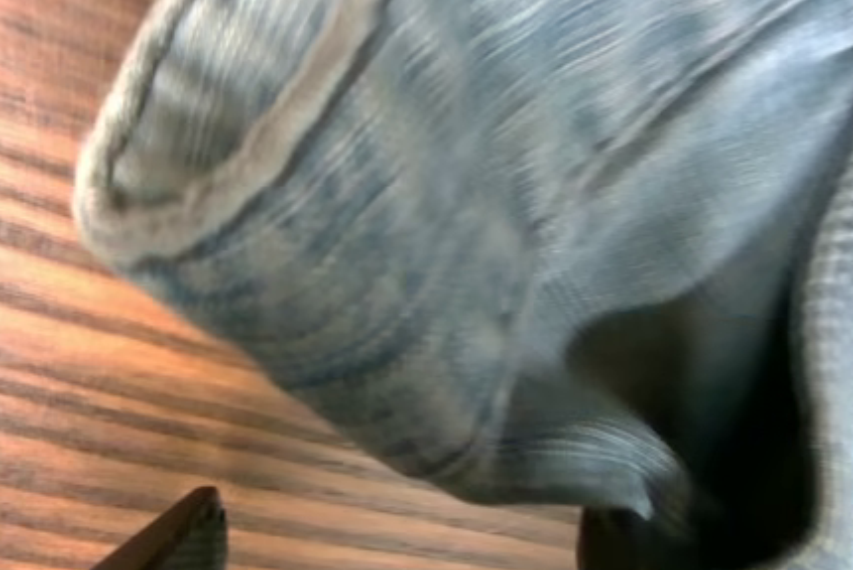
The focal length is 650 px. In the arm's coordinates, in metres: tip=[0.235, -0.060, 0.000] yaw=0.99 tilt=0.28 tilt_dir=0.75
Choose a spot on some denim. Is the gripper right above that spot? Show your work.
Denim: at (518, 171)
Where the gripper would land: (384, 466)
Offset right in the picture ≈ 0.016 m
Offset up in the picture ≈ 0.051 m
Picture right, in the arm's axes = (cos(yaw), sin(yaw)) = (cos(0.99), sin(0.99)) = (0.549, 0.836)
Picture up, in the arm's axes = (-sin(yaw), cos(yaw)) = (-0.836, 0.549)
Move = offset right × picture right + offset up × picture up = 0.016 × (0.549, 0.836) + 0.051 × (-0.836, 0.549) = (-0.034, 0.041) m
Goal = tip + move = (0.235, -0.060) + (-0.034, 0.041) = (0.201, -0.019) m
Distance to move = √((-0.034)² + 0.041²) = 0.053 m
Lined up (within 0.02 m)? 0.053 ≥ 0.02, so no
